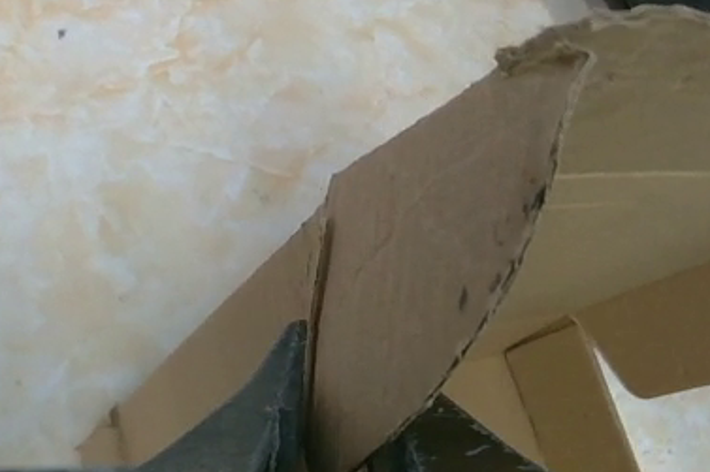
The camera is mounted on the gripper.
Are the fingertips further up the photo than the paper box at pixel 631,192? No.
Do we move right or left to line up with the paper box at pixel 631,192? Right.
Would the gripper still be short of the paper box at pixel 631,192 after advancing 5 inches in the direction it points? no
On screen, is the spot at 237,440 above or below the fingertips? Below.
